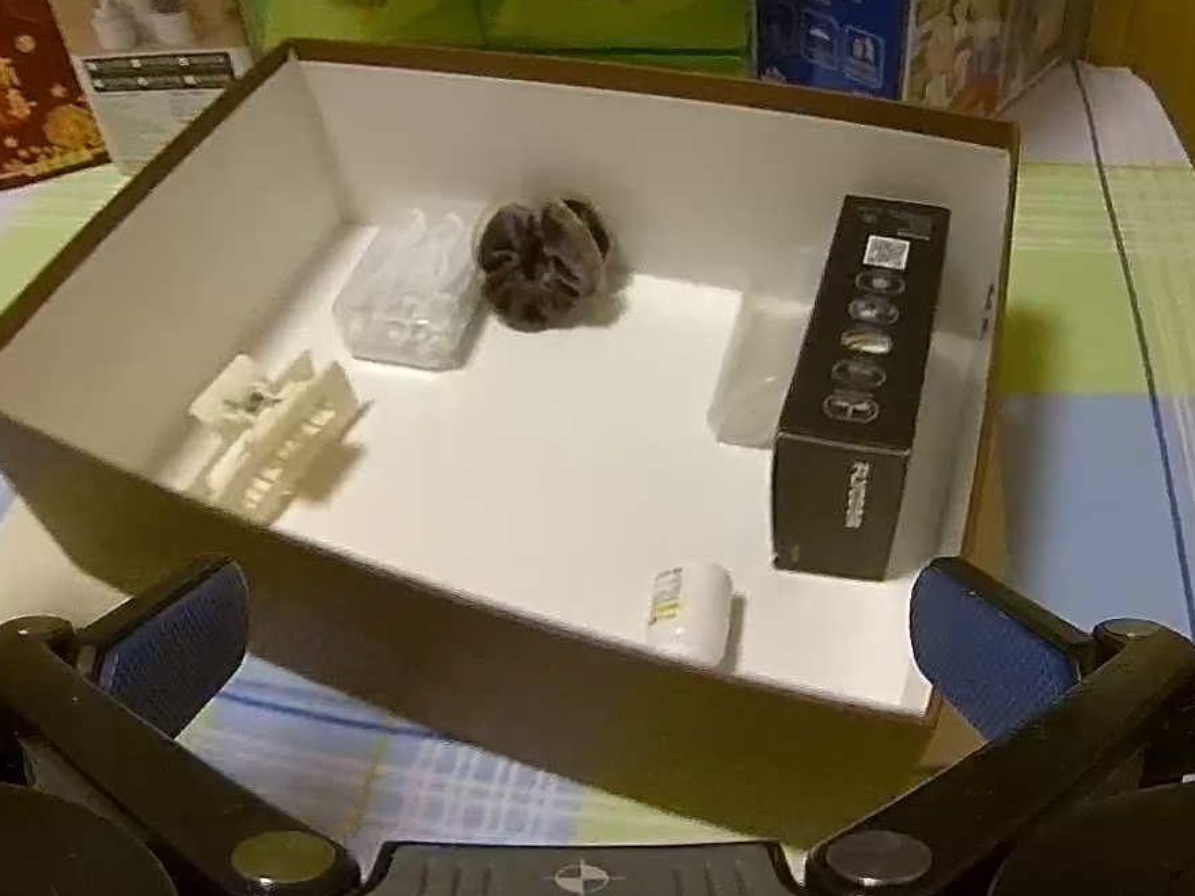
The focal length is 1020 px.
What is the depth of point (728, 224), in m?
0.436
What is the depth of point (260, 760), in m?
0.327
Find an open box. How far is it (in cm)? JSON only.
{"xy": [367, 646], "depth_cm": 28.7}
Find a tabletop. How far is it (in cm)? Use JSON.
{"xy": [1168, 388], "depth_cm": 39.5}
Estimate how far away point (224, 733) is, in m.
0.335
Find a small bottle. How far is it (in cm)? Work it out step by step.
Location: (693, 610)
Edge pixels: (648, 607), (736, 620)
Span in the image = sqrt((736 - 648)**2 + (620 - 607)**2) = 89 px
Real span ~ 3.0 cm
Distance = focal length * real span / span in the image = 1020 * 3.0 / 89 = 34.4 cm
